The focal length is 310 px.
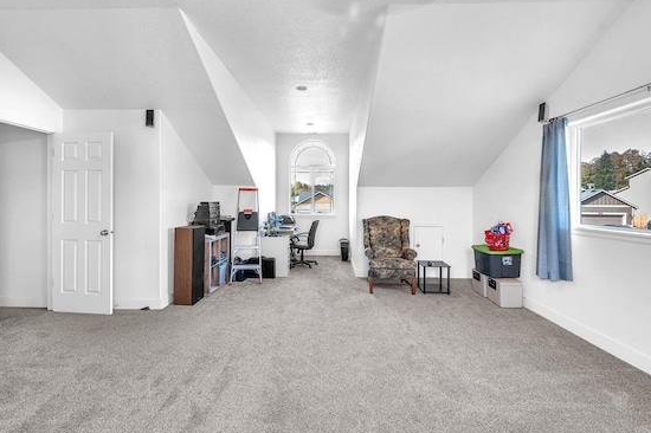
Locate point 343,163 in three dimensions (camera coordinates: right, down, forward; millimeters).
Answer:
(442, -1312, 7594)

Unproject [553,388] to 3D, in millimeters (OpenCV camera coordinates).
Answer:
(1608, 1215, 2251)

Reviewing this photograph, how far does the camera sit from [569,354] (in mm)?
2755

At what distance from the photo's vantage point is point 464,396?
215 centimetres

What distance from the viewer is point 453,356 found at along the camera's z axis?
2.69m

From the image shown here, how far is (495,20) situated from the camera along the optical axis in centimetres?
270

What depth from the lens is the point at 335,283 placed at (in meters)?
4.99

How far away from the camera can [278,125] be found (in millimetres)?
6564

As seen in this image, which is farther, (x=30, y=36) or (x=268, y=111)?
(x=268, y=111)

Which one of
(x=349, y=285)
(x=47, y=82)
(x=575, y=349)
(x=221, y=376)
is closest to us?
(x=221, y=376)

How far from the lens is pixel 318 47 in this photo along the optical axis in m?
3.18

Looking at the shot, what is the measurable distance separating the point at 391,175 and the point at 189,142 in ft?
10.1

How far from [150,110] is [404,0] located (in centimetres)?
308

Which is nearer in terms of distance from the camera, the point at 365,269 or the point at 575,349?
the point at 575,349

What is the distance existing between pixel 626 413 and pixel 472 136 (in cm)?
312

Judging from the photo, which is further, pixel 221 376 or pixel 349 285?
pixel 349 285

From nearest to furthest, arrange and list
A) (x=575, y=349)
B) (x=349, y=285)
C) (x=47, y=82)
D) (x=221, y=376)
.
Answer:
(x=221, y=376) → (x=575, y=349) → (x=47, y=82) → (x=349, y=285)

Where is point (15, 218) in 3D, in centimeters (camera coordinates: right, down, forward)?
(-383, 2, 374)

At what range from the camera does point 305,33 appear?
2.92 m

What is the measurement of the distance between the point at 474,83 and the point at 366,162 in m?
1.77

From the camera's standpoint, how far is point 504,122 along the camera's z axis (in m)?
3.88

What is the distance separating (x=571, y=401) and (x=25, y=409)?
11.6 feet

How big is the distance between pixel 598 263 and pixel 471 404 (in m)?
2.00
